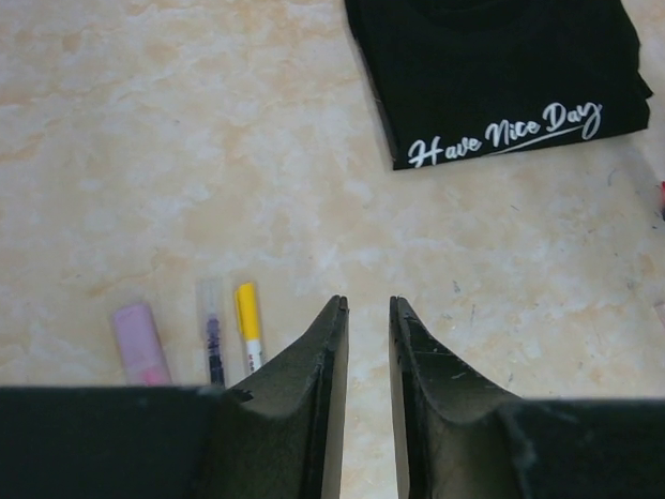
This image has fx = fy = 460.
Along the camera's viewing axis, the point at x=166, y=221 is 37 centimetres out.
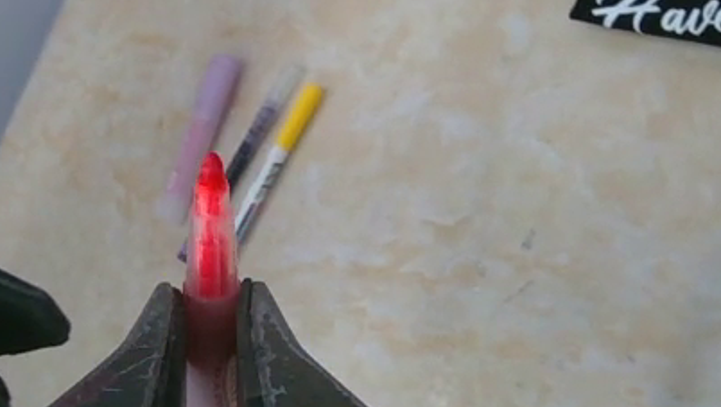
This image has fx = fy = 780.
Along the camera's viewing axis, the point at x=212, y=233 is 14 centimetres out.
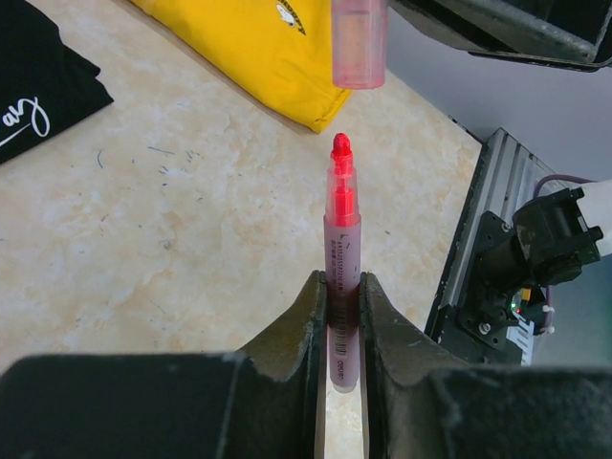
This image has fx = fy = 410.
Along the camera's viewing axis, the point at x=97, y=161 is 39 centimetres out.
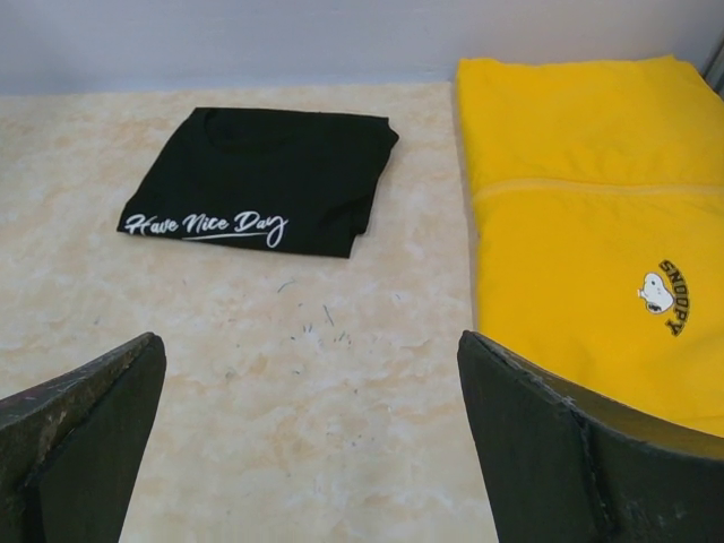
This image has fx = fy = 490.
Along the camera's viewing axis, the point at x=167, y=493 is 36 centimetres out.
